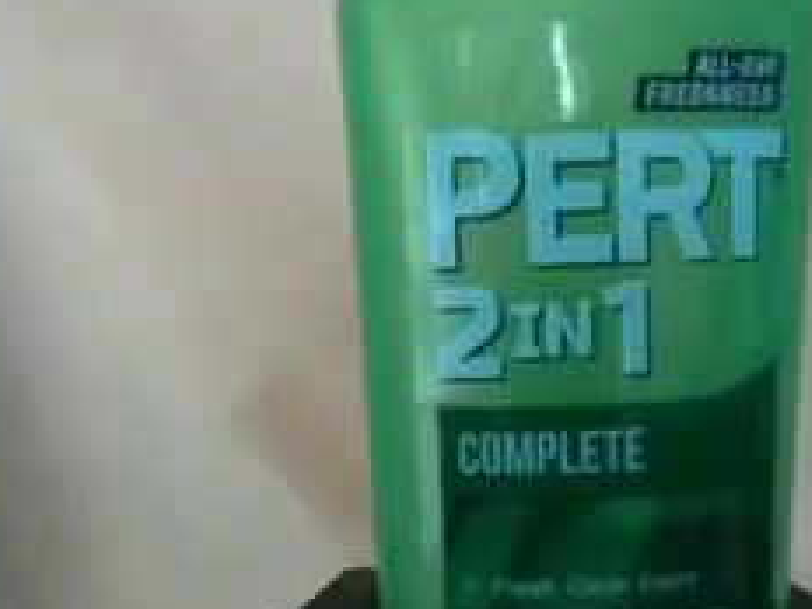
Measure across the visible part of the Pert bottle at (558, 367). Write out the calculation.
Actual span: about 3.3 cm
Edge pixels: (365, 367), (796, 367)
Apparent span = 796 - 365 = 431 px
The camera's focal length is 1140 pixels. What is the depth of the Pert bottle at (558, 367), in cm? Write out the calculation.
Depth = focal length * actual span / apparent span = 1140 * 3.3 / 431 = 8.7 cm
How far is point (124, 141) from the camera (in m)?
0.144
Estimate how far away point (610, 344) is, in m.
0.082
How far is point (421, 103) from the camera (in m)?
0.082
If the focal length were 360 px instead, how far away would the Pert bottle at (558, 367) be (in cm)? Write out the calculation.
Depth = focal length * actual span / apparent span = 360 * 3.3 / 431 = 2.8 cm
